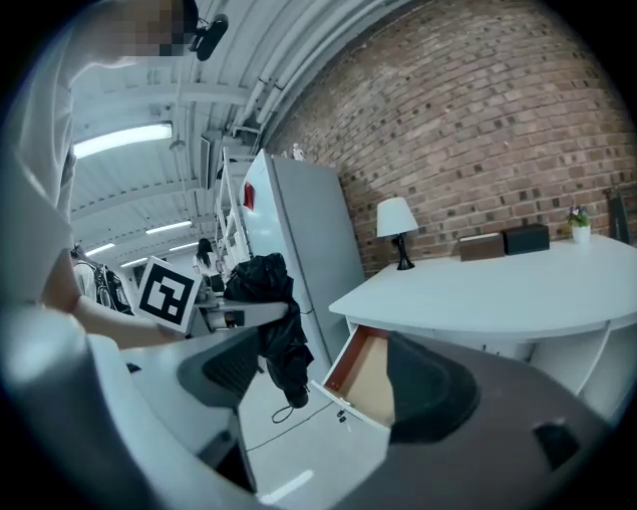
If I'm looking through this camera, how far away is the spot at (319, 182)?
approx. 88.0 cm
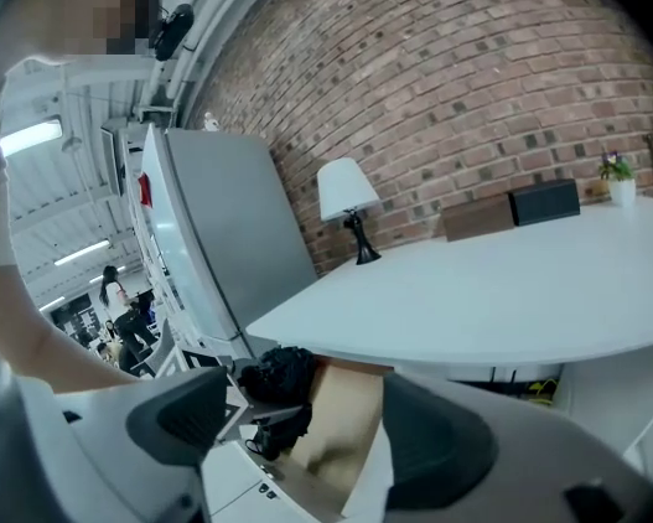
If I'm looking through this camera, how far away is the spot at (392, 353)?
approx. 20.8 cm
